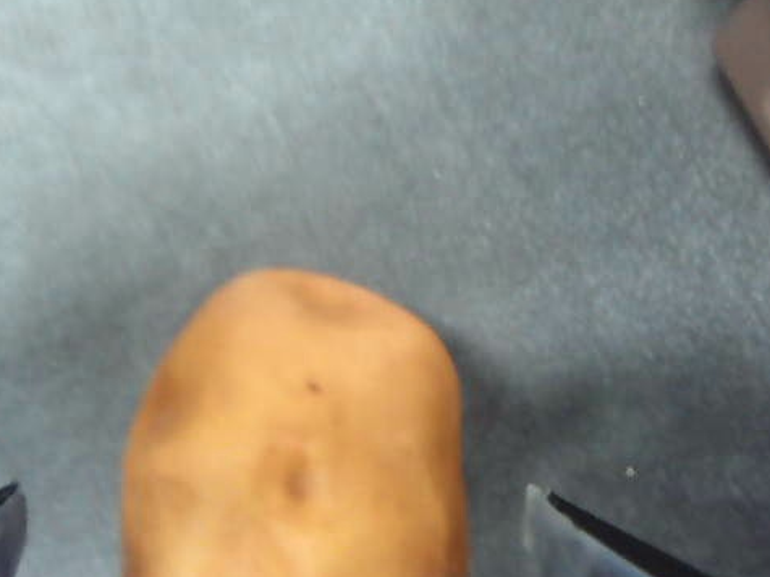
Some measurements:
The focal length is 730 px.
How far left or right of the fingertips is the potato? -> 0.001 m to the right
